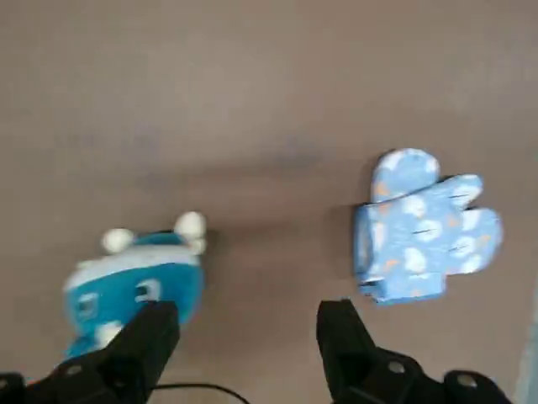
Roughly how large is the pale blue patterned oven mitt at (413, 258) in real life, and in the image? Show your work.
Physical size ≈ 22.6 cm
Edge pixels: (394, 302), (450, 178)
Size in the image = √((450 - 394)² + (302 - 178)²) = 136 px
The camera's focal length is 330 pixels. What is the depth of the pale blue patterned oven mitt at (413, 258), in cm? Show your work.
Distance from the camera = focal length × physical size / size in the image = 330 × 22.6 / 136 = 54.8 cm
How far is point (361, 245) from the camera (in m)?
0.511
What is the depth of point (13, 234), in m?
0.444
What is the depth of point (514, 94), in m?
0.523
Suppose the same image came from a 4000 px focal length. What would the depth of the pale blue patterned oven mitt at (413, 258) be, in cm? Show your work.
Distance from the camera = focal length × physical size / size in the image = 4000 × 22.6 / 136 = 664.7 cm
